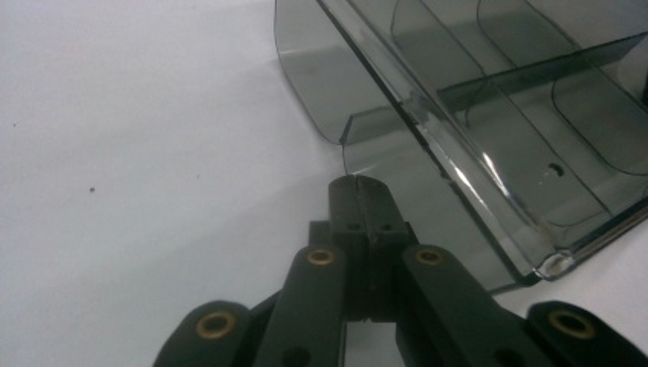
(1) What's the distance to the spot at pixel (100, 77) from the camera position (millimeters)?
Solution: 126 millimeters from the camera.
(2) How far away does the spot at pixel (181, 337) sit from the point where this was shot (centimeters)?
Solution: It's roughly 5.2 centimeters from the lens.
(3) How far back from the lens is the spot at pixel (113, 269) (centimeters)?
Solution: Close to 9.6 centimeters.
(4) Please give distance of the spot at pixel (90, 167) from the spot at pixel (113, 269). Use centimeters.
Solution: The distance is about 3.7 centimeters.
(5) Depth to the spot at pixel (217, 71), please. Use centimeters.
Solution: Looks like 13.9 centimeters.
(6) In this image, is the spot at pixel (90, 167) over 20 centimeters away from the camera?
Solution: No.
